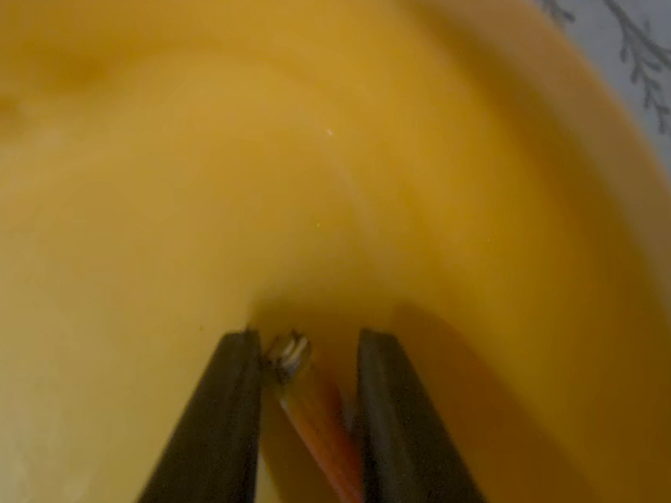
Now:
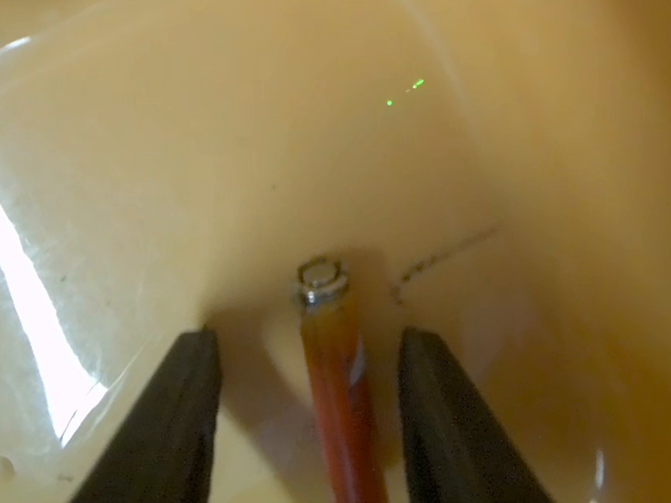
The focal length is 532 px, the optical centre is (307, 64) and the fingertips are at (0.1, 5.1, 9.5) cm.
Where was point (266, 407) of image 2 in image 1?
out of view
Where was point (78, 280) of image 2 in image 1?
out of view
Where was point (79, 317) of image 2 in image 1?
out of view
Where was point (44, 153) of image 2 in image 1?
out of view
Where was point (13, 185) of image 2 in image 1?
out of view
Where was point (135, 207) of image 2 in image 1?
[60, 346]
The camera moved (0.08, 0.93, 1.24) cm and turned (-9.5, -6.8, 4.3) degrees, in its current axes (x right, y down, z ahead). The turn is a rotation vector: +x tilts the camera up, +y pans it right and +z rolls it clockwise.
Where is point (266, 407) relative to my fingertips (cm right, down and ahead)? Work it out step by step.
Same point in image 1: out of view, so can't triangulate
Depth by eye: about 9.9 cm
Right of the camera: about -0.8 cm
Down from the camera: about 6.0 cm
Offset = (right, down, depth) - fingertips = (-0.8, 6.0, 9.9) - (0.1, 5.1, 9.5) = (-0.9, 0.9, 0.4) cm
Would closing now pinch that exact spot? yes
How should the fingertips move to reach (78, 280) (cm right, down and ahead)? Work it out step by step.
Same point in image 1: out of view, so can't triangulate
Depth by eye: about 9.6 cm
Right of the camera: about -4.1 cm
Down from the camera: about 3.6 cm
Offset = (right, down, depth) - fingertips = (-4.1, 3.6, 9.6) - (0.1, 5.1, 9.5) = (-4.2, -1.5, 0.1) cm
Would closing now pinch that exact spot? maybe
